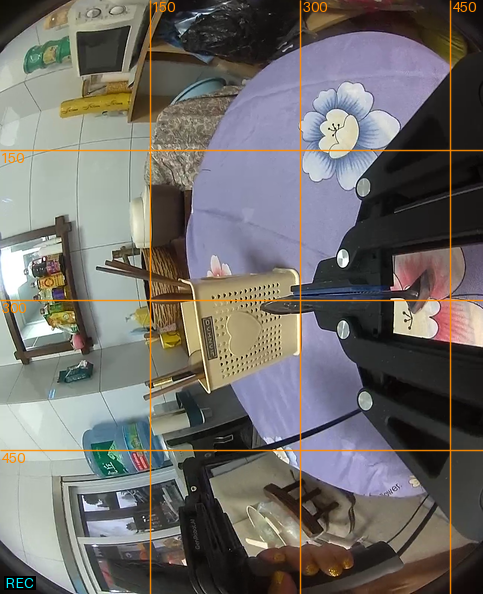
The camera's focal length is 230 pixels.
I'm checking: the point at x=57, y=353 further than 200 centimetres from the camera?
No
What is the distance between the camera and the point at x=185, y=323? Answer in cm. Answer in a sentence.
The point at x=185, y=323 sits about 31.3 centimetres away.
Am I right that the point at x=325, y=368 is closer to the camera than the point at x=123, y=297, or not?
Yes
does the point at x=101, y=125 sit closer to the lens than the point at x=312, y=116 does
No
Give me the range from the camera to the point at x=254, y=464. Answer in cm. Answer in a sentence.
It's 98.8 centimetres away.
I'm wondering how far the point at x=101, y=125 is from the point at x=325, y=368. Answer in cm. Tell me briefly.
Close to 142.6 centimetres.
